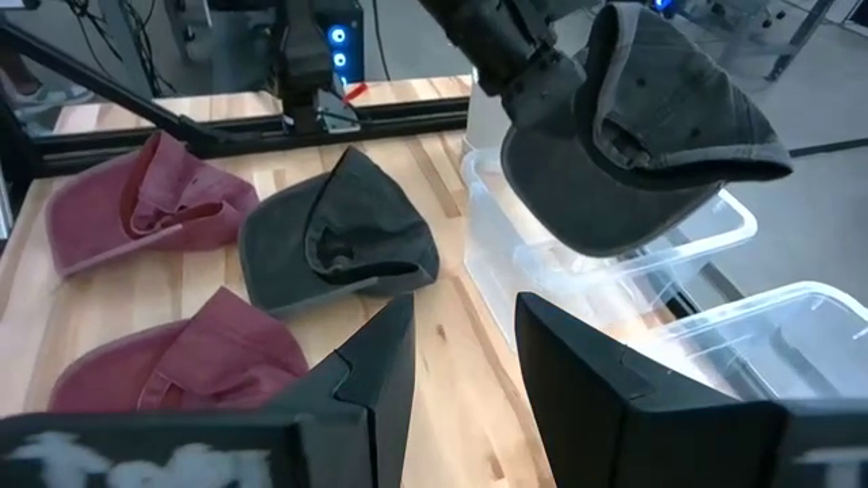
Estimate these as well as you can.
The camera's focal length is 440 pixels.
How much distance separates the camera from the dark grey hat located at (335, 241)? 52.3 centimetres
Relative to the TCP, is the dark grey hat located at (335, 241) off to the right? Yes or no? no
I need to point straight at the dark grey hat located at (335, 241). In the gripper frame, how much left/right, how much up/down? 12.5 centimetres left, 12.8 centimetres down
